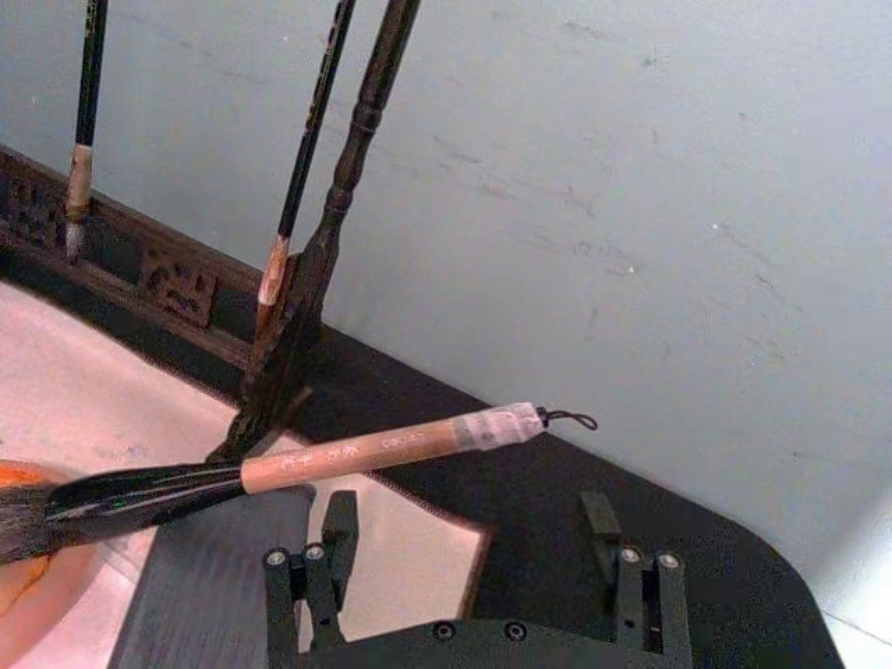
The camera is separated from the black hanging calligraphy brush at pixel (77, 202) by 11.4 inches.
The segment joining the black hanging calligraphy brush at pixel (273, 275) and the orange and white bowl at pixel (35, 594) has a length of 6.3 inches.
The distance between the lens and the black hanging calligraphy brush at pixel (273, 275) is 10.7 inches.
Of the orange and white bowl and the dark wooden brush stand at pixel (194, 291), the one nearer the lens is the orange and white bowl.
